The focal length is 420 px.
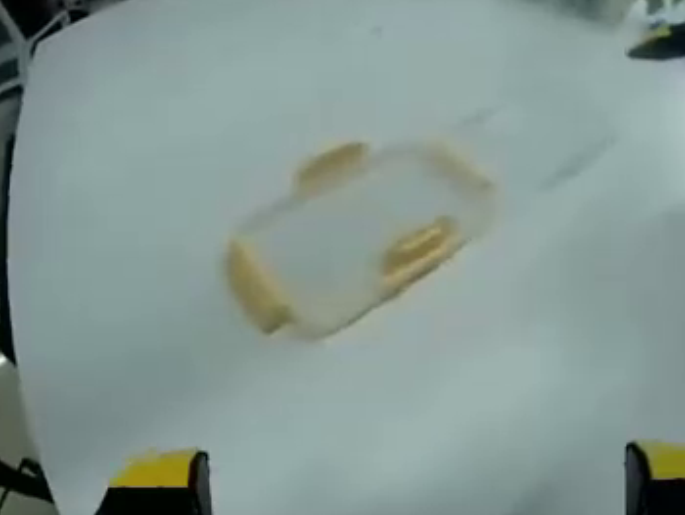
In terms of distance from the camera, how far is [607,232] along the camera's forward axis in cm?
29.0

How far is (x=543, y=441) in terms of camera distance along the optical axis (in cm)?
20.1

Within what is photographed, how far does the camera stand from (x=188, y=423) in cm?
21.9

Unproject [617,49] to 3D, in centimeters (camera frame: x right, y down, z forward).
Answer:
(45.9, -37.0, 53.8)

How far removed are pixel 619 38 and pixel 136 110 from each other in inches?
31.89

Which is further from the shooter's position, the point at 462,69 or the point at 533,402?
the point at 462,69

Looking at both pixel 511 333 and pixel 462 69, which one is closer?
pixel 511 333

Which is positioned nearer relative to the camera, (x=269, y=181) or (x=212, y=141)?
(x=269, y=181)

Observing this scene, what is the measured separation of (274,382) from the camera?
0.767 ft

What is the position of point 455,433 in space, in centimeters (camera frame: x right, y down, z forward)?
(5.9, 9.8, 21.0)

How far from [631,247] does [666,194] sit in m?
0.11

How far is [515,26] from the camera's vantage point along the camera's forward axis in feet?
1.80

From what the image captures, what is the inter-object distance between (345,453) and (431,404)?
0.184 feet

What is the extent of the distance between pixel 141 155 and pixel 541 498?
1.384 ft

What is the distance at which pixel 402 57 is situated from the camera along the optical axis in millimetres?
460

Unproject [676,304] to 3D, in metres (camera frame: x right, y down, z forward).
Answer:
(0.256, 0.037, 0.245)

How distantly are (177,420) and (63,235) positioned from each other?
8.23 inches

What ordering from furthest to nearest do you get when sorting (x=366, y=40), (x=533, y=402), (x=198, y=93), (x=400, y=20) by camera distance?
(x=400, y=20), (x=366, y=40), (x=198, y=93), (x=533, y=402)

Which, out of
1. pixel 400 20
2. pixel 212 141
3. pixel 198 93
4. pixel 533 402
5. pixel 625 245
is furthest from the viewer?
pixel 400 20

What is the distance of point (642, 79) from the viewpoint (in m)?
0.48

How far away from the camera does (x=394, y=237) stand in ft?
0.95

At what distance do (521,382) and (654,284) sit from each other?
0.15 metres

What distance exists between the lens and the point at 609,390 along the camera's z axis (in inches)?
8.41
